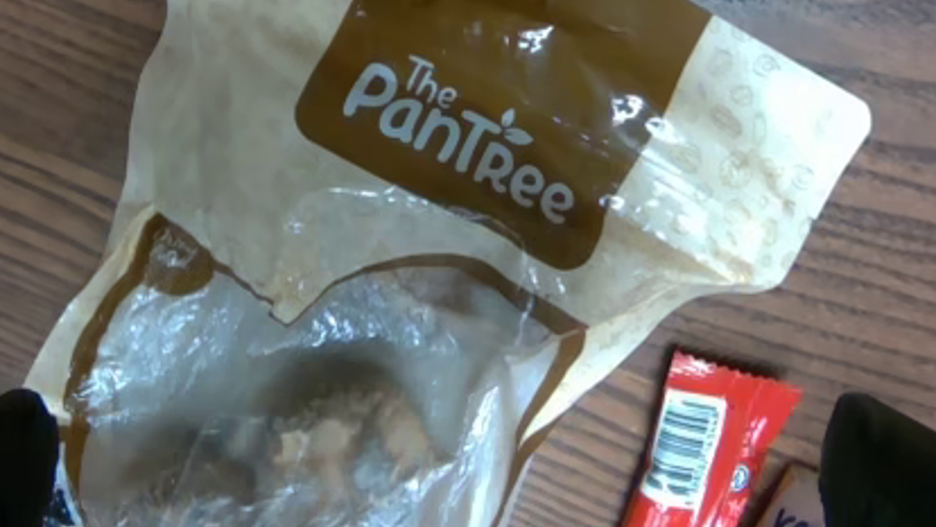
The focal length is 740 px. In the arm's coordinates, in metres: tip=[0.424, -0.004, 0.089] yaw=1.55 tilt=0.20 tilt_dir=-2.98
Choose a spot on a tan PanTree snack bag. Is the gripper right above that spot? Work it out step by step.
Tan PanTree snack bag: at (475, 152)
Where the gripper would land: (436, 250)
Error right in the picture ≈ 0.008 m
Error up in the picture ≈ 0.021 m
Picture right, in the arm's axes = (cos(yaw), sin(yaw)) = (cos(1.55), sin(1.55)) = (0.021, 1.000)
Picture up, in the arm's axes = (-sin(yaw), cos(yaw)) = (-1.000, 0.021)
Move = error right × picture right + error up × picture up = 0.008 × (0.021, 1.000) + 0.021 × (-1.000, 0.021) = (-0.021, 0.008) m
Target = tip + move = (0.424, -0.004) + (-0.021, 0.008) = (0.403, 0.004) m
Distance to move = √((-0.021)² + 0.008²) = 0.022 m
Lined up (within 0.02 m)? 0.022 ≥ 0.02, so no
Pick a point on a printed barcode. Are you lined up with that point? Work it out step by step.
Printed barcode: at (690, 419)
Where the gripper would land: (436, 250)
Error right in the picture ≈ 0.066 m
Error up in the picture ≈ -0.053 m
Picture right, in the arm's axes = (cos(yaw), sin(yaw)) = (cos(1.55), sin(1.55)) = (0.021, 1.000)
Picture up, in the arm's axes = (-sin(yaw), cos(yaw)) = (-1.000, 0.021)
Move = error right × picture right + error up × picture up = 0.066 × (0.021, 1.000) + (-0.053) × (-1.000, 0.021) = (0.054, 0.065) m
Target = tip + move = (0.424, -0.004) + (0.054, 0.065) = (0.478, 0.061) m
Distance to move = √(0.054² + 0.065²) = 0.085 m
Lined up (within 0.02 m)? 0.085 ≥ 0.02, so no
